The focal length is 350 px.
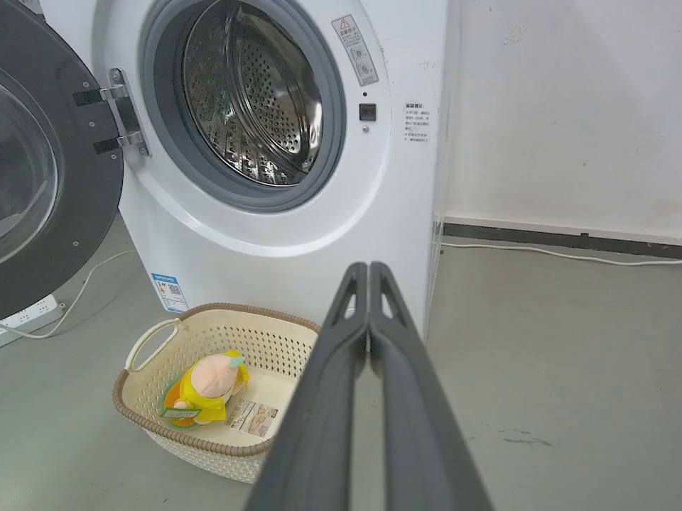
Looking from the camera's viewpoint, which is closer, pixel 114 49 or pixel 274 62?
pixel 114 49

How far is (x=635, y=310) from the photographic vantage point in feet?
2.505

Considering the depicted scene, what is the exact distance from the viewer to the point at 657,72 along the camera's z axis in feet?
2.318

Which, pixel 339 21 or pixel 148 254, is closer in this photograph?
pixel 339 21

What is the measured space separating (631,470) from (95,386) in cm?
97.6

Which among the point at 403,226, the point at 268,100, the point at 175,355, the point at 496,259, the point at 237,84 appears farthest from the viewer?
the point at 496,259

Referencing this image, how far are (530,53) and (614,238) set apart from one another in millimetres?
557

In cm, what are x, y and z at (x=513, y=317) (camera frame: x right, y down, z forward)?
(40.0, 14.3, 78.6)

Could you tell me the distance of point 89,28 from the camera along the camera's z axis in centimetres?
51.6

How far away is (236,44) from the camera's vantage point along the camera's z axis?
0.687 meters

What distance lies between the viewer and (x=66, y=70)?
498mm

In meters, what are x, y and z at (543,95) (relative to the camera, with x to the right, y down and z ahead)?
(0.492, -0.391, 0.809)

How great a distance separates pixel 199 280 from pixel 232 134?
1.042 ft

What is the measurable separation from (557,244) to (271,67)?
0.909m

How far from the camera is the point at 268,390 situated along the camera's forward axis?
2.195ft

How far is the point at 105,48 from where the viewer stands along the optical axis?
54.4 centimetres

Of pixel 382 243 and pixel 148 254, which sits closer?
pixel 382 243

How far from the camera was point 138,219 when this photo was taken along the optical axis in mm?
703

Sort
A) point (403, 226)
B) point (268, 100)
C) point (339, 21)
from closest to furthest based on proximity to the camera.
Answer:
1. point (339, 21)
2. point (403, 226)
3. point (268, 100)

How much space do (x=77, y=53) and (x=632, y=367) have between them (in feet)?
3.692

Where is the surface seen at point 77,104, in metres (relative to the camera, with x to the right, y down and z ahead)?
(-0.391, -0.225, 0.523)

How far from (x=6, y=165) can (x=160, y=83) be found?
0.243 meters

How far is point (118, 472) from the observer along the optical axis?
573 mm
